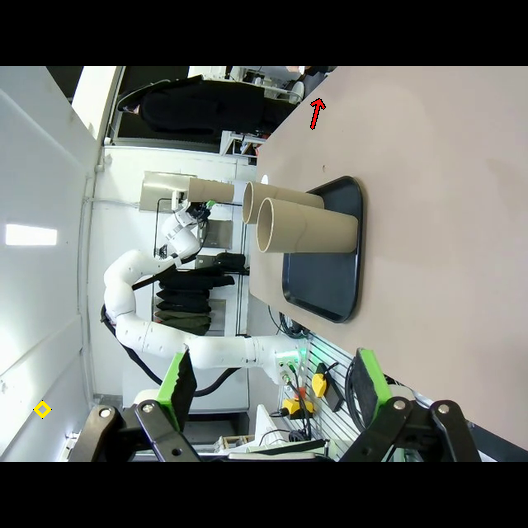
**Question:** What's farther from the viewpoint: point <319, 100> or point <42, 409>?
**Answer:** point <42, 409>

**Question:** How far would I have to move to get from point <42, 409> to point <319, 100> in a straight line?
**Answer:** 3.60m

